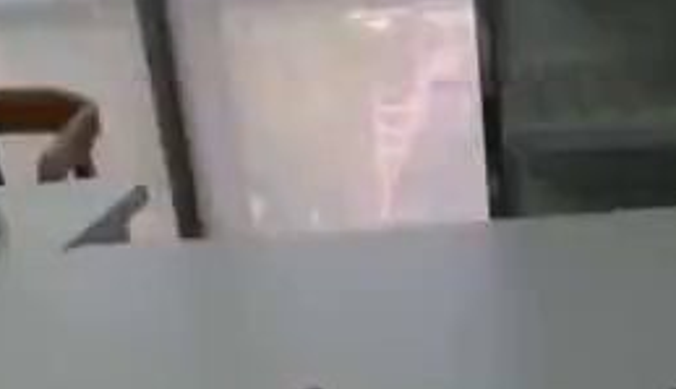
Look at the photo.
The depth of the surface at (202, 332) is 1.8 ft.
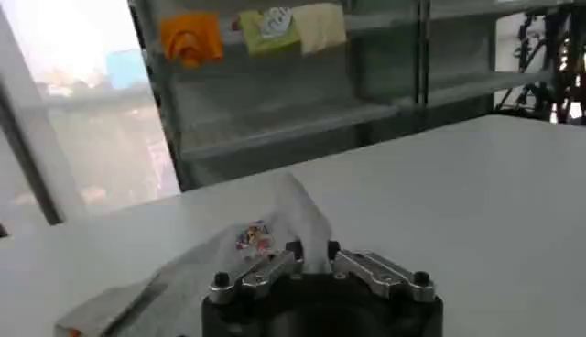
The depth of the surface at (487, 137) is 2.1 ft.
